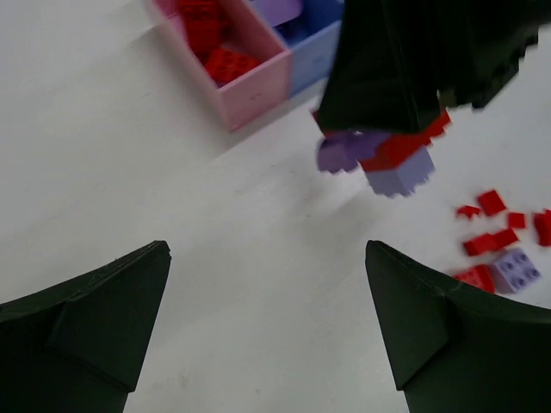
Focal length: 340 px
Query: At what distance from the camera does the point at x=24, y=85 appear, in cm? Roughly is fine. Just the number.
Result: 36
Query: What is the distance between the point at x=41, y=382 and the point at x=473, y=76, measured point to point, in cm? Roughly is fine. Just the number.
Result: 15
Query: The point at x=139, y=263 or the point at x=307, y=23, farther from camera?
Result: point at x=307, y=23
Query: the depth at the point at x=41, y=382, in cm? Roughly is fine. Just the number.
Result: 7
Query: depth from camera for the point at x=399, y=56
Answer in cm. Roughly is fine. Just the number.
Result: 13
